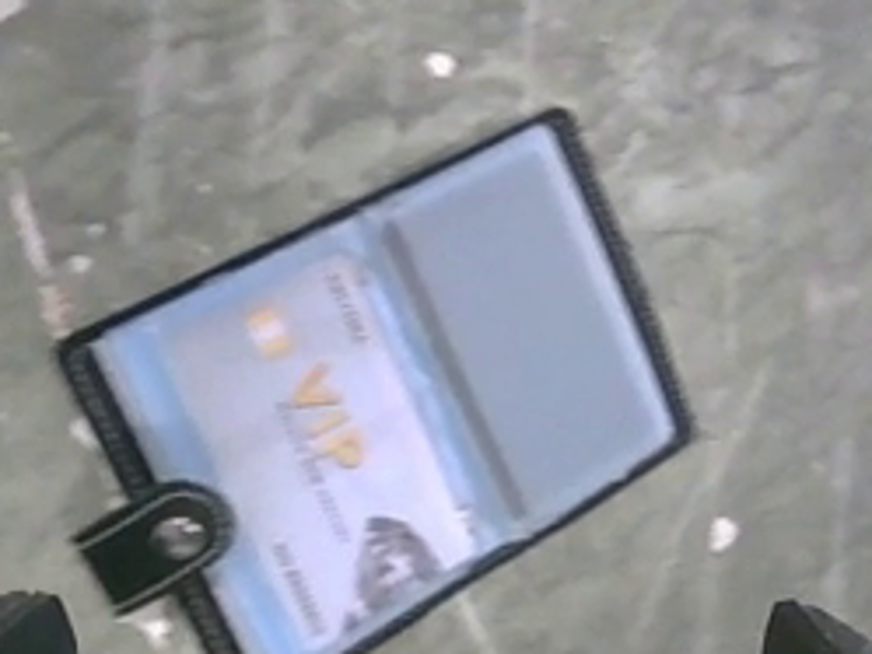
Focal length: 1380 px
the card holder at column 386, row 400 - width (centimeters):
10.0
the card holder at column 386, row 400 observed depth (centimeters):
34.8
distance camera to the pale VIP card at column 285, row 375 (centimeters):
33.4
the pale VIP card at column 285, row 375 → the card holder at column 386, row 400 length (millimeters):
28
